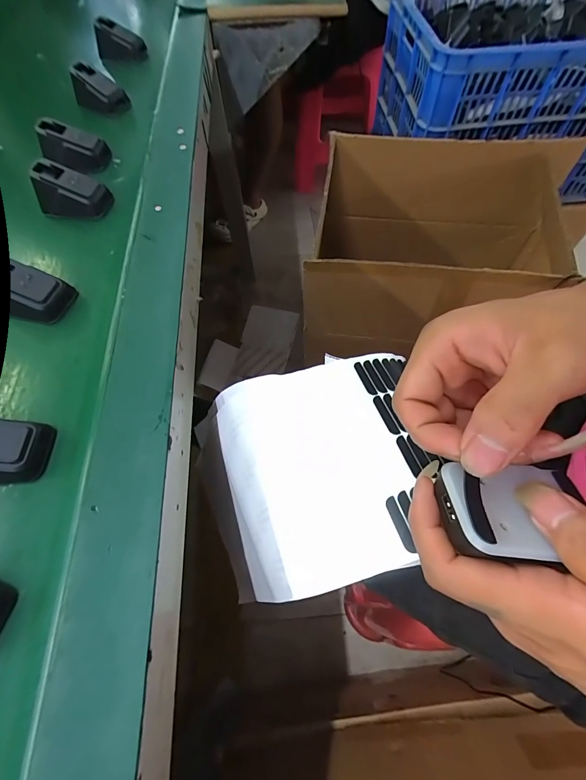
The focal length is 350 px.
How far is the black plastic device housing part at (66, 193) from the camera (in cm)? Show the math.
Edges: (29, 172), (112, 205)
Physical size ≈ 9.2 cm
Size in the image = √((112 − 29)² + (205 − 172)²) = 89 px
Distance from the camera = focal length × physical size / size in the image = 350 × 9.2 / 89 = 36.2 cm
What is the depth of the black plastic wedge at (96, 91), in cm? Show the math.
Edges: (69, 71), (129, 108)
Physical size ≈ 9.4 cm
Size in the image = √((129 − 69)² + (108 − 71)²) = 70 px
Distance from the camera = focal length × physical size / size in the image = 350 × 9.4 / 70 = 47.0 cm
